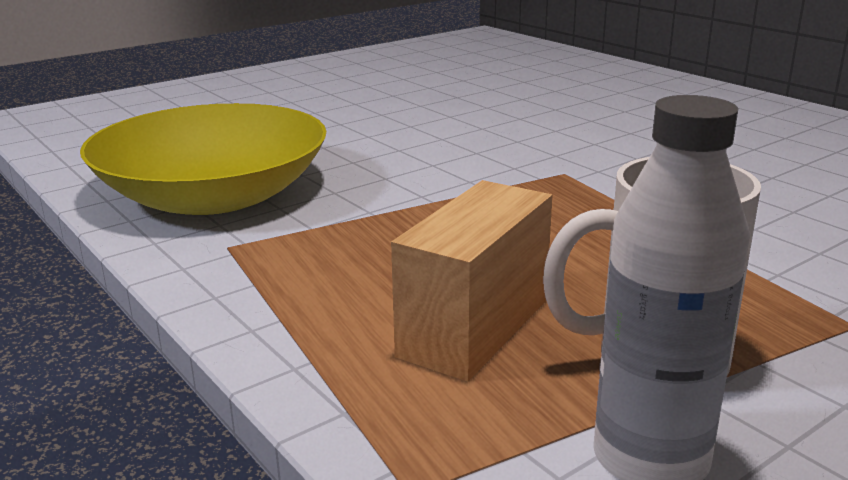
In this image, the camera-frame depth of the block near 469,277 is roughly 415 millimetres.
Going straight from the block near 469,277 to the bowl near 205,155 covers 387 millimetres.
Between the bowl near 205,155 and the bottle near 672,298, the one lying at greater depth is the bowl.
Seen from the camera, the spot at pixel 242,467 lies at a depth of 1593 millimetres.
